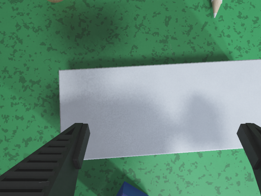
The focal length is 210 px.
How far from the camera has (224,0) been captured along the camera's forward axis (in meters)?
0.208

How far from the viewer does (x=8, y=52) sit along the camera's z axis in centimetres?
20.6

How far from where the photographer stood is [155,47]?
204 millimetres

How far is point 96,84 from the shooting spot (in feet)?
0.493

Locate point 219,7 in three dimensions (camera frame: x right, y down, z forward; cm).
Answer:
(9.1, -9.2, 20.7)

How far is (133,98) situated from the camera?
14.9cm

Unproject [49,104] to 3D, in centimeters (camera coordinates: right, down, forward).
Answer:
(-7.6, 0.6, 20.0)

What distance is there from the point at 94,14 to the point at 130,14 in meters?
0.035

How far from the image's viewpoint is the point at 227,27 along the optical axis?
8.06 inches

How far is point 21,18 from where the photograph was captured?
0.209 meters

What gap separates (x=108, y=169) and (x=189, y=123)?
3.61 inches

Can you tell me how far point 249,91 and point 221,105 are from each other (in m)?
0.024

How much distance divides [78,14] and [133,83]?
0.353 feet

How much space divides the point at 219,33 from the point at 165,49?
2.29 inches

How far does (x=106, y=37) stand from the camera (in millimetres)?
206

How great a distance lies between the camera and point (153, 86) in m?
0.149

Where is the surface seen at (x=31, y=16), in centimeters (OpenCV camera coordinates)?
(-9.7, -8.0, 21.0)
